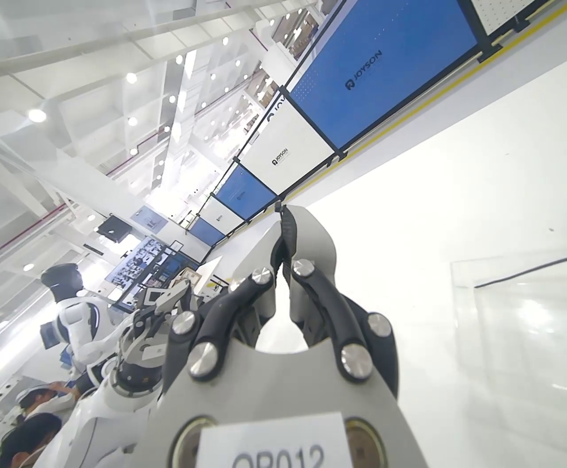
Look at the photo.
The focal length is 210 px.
> What distance separates the point near [509, 332] from the camera, in m?
0.17 metres
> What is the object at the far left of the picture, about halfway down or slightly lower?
It is a white robot with a black head.
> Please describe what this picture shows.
The picture shows a tilted view from a robotic gripper over a white surface in a bright indoor hall, with blue and white partition panels, another robot and people in the background.
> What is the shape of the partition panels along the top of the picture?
Rectangular
> What's the camera's distance to pixel [148, 51], in m?
4.71 metres
